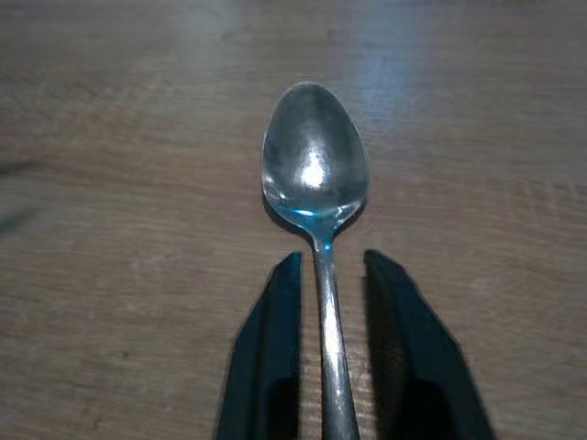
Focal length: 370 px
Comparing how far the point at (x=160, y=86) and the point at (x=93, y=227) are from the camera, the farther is the point at (x=160, y=86).
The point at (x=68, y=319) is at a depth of 110 mm.
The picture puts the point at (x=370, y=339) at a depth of 89 mm.
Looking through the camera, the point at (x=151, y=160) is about 153 mm away.
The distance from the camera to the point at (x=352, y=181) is 133 mm.
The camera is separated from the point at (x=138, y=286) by 116 mm.
